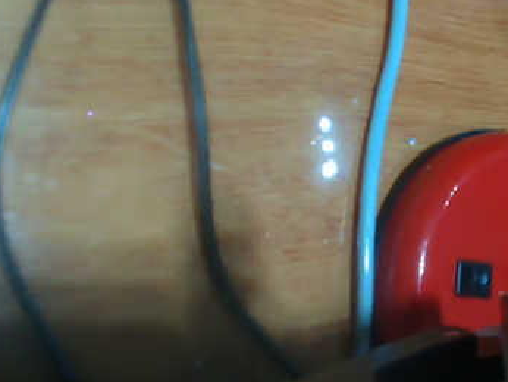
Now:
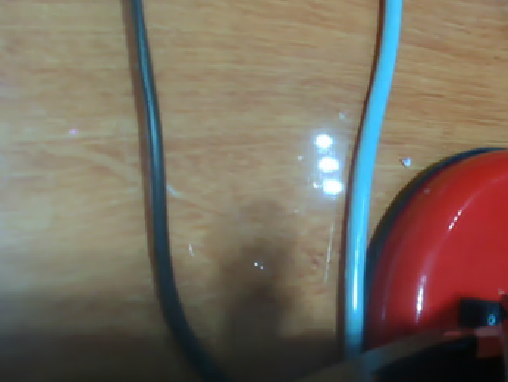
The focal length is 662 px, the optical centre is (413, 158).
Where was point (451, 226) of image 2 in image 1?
[449, 199]
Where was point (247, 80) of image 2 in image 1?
[274, 69]
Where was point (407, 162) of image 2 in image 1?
[411, 142]
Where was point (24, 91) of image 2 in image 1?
[92, 80]
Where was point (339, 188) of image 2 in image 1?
[353, 164]
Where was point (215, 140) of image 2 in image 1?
[248, 122]
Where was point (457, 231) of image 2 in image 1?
[454, 203]
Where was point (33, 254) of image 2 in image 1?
[102, 216]
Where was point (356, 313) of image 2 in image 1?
[367, 272]
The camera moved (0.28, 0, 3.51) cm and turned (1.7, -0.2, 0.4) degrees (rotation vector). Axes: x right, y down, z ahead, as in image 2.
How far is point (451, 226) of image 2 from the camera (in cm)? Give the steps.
Same point in image 1: (449, 199)
Lens distortion: small
Without the rotation = (449, 199) rotated by (-1.7, 0.2, -0.4) degrees = (452, 219)
Parallax in y = 219 − 226 = -7 px, too small to triangulate
Depth by eye ≈ 23.8 cm
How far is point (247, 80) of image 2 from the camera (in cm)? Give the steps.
Same point in image 1: (274, 69)
Lens distortion: small
Without the rotation = (274, 69) rotated by (-1.7, 0.2, -0.4) degrees = (276, 90)
Parallax in x = 276 − 247 = 29 px
Pixels from centre = 276 − 413 = -137 px
Depth = (focal length × move right − pixels from centre × move ahead) / parallax = (662 × 0.28 − (-137) × 3.51) / 29 = (185.36 − (-480.87)) / 29 = 666.23 / 29 = 23.0 cm
